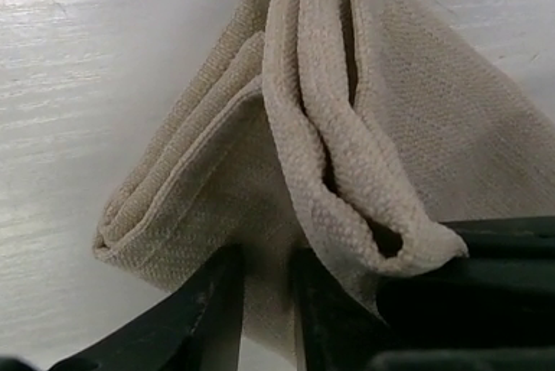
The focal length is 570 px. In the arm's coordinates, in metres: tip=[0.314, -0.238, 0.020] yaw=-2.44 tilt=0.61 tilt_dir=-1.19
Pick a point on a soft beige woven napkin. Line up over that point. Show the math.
Soft beige woven napkin: pixel (340, 126)
Where the gripper would land: (262, 246)
Gap right in the image ≈ 0.005 m
Gap up in the image ≈ 0.043 m
Image right, in the arm's axes = (cos(yaw), sin(yaw)) = (cos(-2.44), sin(-2.44)) = (-0.764, -0.645)
Image up, in the arm's axes = (-sin(yaw), cos(yaw)) = (0.645, -0.764)
Move = gap right × image right + gap up × image up = 0.005 × (-0.764, -0.645) + 0.043 × (0.645, -0.764) = (0.024, -0.036) m
Goal = tip + move = (0.314, -0.238) + (0.024, -0.036) = (0.338, -0.274) m
Distance to move = √(0.024² + (-0.036)²) = 0.043 m
Lined up before moving (within 0.02 m)? 0.043 ≥ 0.02, so no
